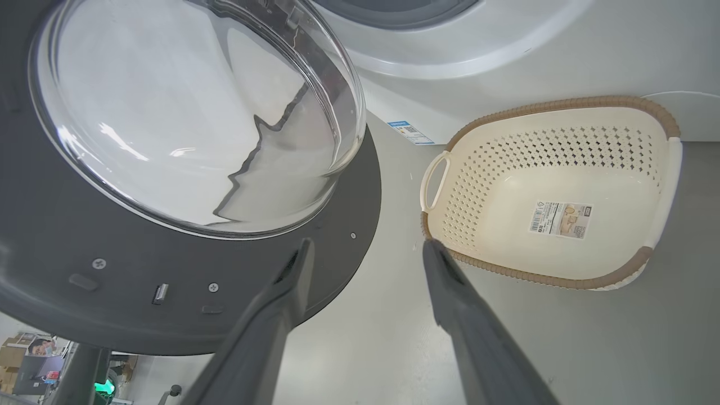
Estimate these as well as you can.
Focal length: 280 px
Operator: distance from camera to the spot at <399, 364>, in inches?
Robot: Looks like 22.9 in.
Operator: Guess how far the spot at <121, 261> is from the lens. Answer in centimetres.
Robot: Estimated at 18.4 cm.
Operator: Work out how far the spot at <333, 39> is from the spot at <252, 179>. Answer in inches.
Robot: Roughly 7.0 in in a straight line.
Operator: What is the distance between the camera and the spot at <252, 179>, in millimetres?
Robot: Looks like 229 mm.
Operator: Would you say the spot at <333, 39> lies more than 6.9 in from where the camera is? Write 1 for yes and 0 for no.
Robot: 1
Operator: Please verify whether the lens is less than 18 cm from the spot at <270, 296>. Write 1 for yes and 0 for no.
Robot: 1
